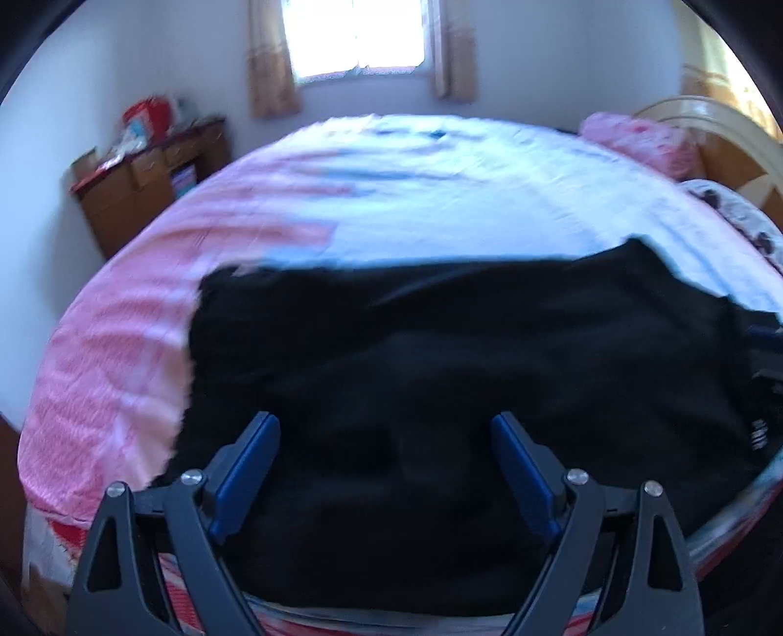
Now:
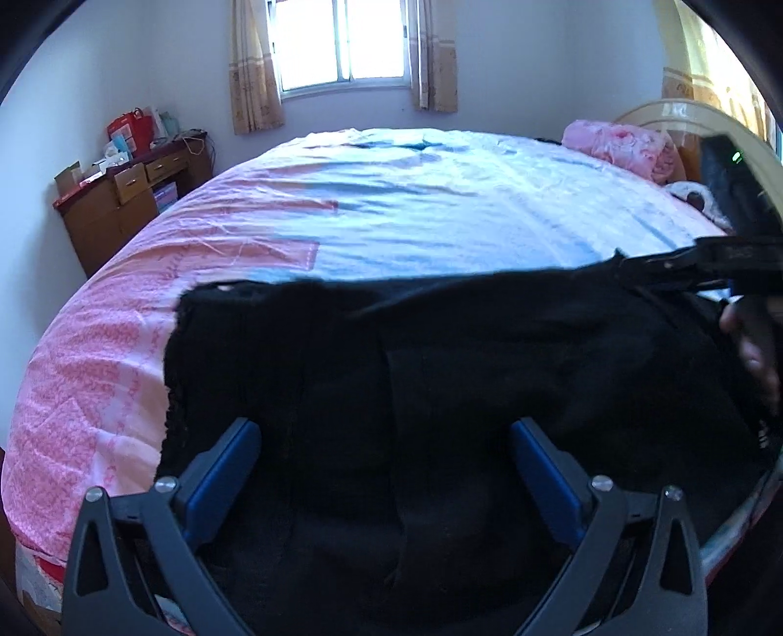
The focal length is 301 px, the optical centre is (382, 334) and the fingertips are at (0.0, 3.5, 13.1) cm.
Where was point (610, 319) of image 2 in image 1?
[608, 309]
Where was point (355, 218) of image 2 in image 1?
[370, 202]
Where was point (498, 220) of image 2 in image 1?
[509, 207]
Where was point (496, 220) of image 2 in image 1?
[507, 207]
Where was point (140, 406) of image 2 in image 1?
[163, 374]
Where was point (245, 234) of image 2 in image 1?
[264, 217]
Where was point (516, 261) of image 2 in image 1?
[523, 247]
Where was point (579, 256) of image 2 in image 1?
[584, 245]
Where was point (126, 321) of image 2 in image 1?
[151, 297]
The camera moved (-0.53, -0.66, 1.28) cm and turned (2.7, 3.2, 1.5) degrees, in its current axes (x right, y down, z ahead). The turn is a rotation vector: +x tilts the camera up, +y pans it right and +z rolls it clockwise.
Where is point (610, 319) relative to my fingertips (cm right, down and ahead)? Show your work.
Same point in image 1: (608, 309)
Lens distortion: noticeable, but triangulation still works here
With the camera's turn undone = (608, 309) rotated by (-2.7, -3.2, -1.5) degrees = (582, 318)
Disparity in x = 582 − 610 = -28 px
Pixels from centre = 582 − 382 = 200 px
Depth = (focal length × move right − pixels from centre × move ahead) ÷ disparity = (301 × (-0.53) − 200 × 1.28) ÷ (-28) = (-159.53 − 256) ÷ (-28) = -415.53 ÷ (-28) = 14.8 cm
Right of the camera ≈ 14.2 cm
Down from the camera ≈ -1.0 cm
From the fingertips = (right, down, depth) − fingertips = (14.2, -1.0, 14.8) − (0.0, 3.5, 13.1) = (14.2, -4.5, 1.7) cm
Would the fingertips close on that exact spot? no
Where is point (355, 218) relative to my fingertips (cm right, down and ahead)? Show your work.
Same point in image 1: (370, 202)
Lens distortion: small
With the camera's turn undone = (370, 202) rotated by (-2.7, -3.2, -1.5) degrees = (350, 219)
Disparity in x = 350 − 355 = -5 px, too small to triangulate
Estimated depth ≈ 28.4 cm
Right of the camera ≈ -2.8 cm
Down from the camera ≈ -11.6 cm
From the fingertips = (right, down, depth) − fingertips = (-2.8, -11.6, 28.4) − (0.0, 3.5, 13.1) = (-2.8, -15.1, 15.3) cm
Would the fingertips close on that exact spot? no
